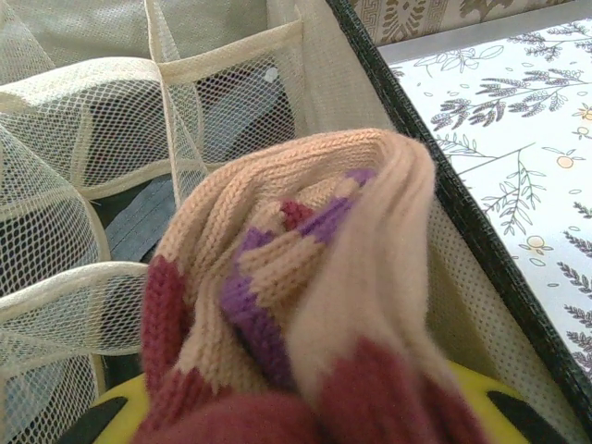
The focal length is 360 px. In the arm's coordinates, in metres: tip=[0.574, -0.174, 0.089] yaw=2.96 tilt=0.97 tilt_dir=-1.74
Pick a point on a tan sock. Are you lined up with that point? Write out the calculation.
Tan sock: at (306, 277)
Where the gripper would land if lowered straight down: (306, 354)
Offset right in the picture: about 0.001 m
Offset up in the picture: about 0.010 m
Picture right, in the arm's axes = (cos(yaw), sin(yaw)) = (cos(2.96), sin(2.96)) = (-0.984, 0.181)
Picture up, in the arm's axes = (-sin(yaw), cos(yaw)) = (-0.181, -0.984)
Move = offset right * picture right + offset up * picture up = 0.001 * (-0.984, 0.181) + 0.010 * (-0.181, -0.984) = (-0.003, -0.010) m
New position = tip + move = (0.574, -0.174) + (-0.003, -0.010) = (0.571, -0.184) m
Length of the move = sqrt((-0.003)^2 + (-0.010)^2) = 0.010 m
Lined up (within 0.02 m)? 0.010 < 0.02, so yes
